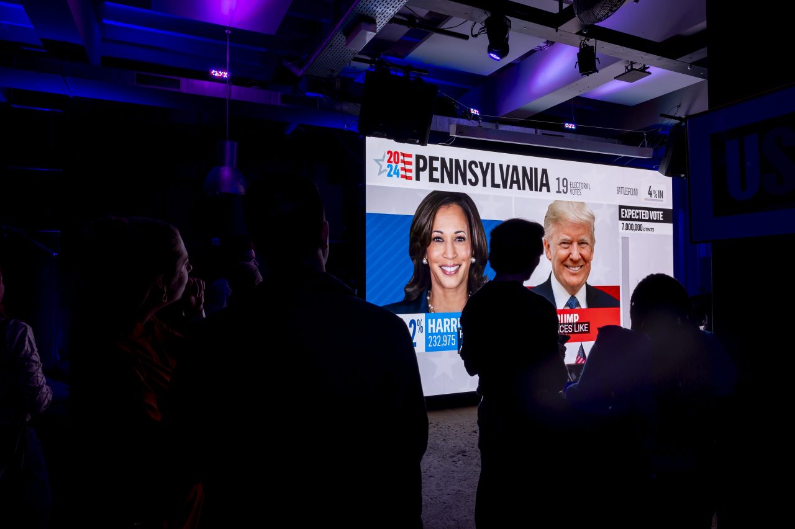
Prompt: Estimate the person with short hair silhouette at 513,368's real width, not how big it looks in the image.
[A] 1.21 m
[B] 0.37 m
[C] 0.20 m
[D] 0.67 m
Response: [B]

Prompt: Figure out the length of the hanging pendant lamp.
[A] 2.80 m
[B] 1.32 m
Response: [B]

